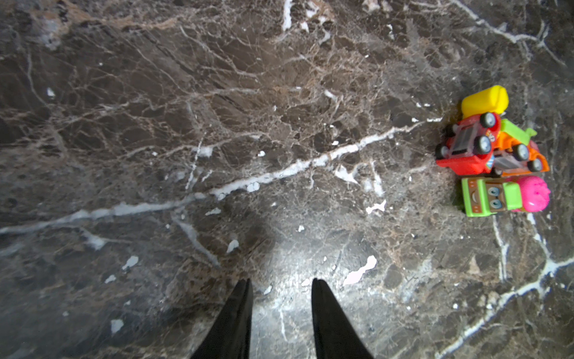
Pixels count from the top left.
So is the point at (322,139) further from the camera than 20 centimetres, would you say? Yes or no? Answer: No.
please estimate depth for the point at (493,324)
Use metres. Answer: Roughly 0.177 metres from the viewpoint.
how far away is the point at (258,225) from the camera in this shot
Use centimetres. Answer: Approximately 13.0 centimetres.
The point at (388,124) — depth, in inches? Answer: Depth: 6.3 inches.
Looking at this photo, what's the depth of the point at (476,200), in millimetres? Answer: Looks like 161 millimetres.
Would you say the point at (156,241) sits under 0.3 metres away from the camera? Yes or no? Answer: Yes.
